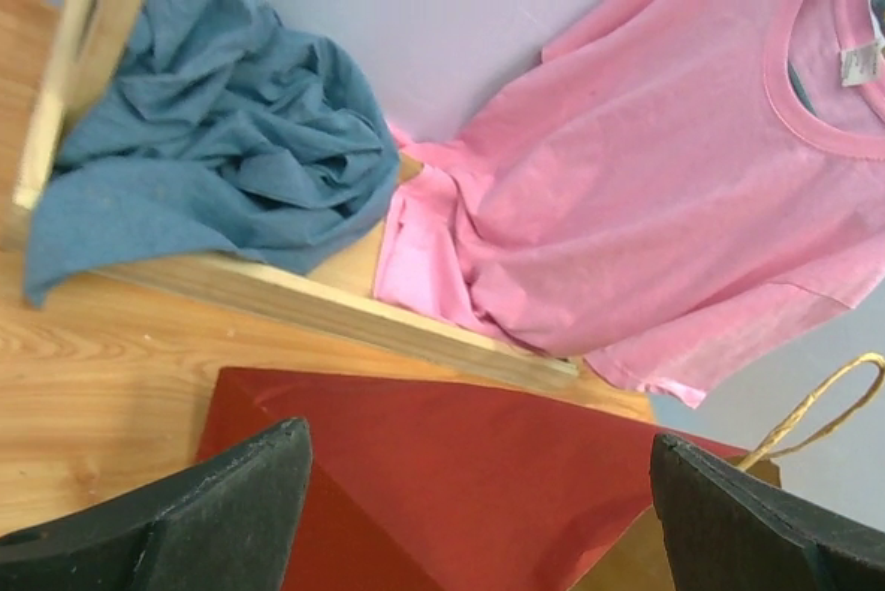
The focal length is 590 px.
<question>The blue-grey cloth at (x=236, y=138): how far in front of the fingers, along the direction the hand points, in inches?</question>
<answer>about 13.9 inches</answer>
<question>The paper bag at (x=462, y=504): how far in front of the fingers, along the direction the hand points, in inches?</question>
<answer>about 1.7 inches</answer>
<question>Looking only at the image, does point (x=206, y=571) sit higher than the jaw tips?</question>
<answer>no</answer>
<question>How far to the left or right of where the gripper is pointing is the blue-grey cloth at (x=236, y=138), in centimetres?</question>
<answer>left by 20.4 centimetres</answer>
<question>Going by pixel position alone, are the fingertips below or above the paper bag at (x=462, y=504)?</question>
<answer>above</answer>
